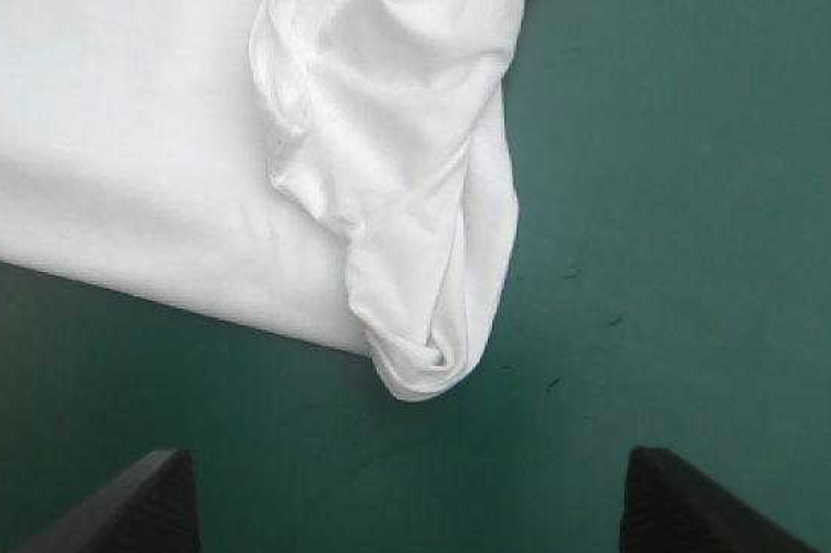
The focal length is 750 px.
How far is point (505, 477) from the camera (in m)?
0.284
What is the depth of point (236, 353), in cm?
29.2
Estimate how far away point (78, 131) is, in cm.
28.8
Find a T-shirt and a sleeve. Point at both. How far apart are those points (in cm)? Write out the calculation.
T-shirt: at (262, 151), depth ≈ 28.4 cm
Sleeve: at (379, 70), depth ≈ 27.1 cm
Difference in the image plane ≈ 5.2 cm
Depth difference = 28.4 − 27.1 = 1.3 cm
Straight-line distance = √(difference in the image plane² + depth difference²) = √(5.2² + 1.3²) = 5.4 cm
